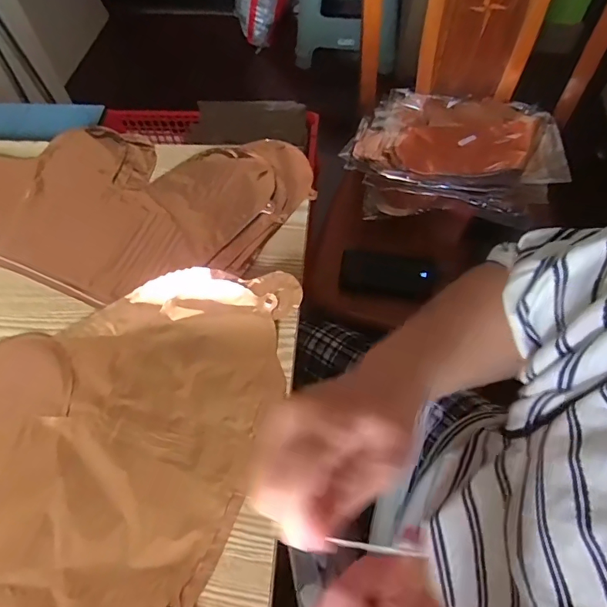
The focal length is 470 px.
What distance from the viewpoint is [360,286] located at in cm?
82.8

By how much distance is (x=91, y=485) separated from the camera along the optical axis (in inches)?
14.37

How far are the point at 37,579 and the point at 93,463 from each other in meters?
0.08

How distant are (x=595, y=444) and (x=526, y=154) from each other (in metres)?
0.69

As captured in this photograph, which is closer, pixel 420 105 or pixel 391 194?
pixel 391 194

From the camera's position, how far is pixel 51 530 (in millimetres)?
353

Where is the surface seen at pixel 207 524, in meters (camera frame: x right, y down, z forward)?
(-0.070, 0.158, 0.351)

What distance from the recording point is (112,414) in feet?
1.28

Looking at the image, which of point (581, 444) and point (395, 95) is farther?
point (395, 95)

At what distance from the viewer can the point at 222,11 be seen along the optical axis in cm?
227.4

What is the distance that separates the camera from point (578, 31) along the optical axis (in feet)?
7.22

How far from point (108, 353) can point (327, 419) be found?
0.26m

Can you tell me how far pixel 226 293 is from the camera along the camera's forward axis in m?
0.42

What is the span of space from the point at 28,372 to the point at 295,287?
24.6 centimetres

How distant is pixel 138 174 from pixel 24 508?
1.122 ft

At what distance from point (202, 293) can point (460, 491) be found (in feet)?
0.89

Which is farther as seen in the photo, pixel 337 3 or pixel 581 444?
pixel 337 3

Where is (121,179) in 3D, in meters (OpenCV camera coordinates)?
(-0.206, -0.140, 0.520)

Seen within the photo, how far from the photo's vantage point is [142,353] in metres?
0.42

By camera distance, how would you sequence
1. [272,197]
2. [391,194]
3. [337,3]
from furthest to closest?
[337,3]
[391,194]
[272,197]

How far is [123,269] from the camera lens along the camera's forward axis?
17.99 inches

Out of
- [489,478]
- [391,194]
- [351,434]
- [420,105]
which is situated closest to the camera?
[351,434]

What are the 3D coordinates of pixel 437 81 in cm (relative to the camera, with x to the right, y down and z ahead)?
(29.9, -49.6, 102.9)
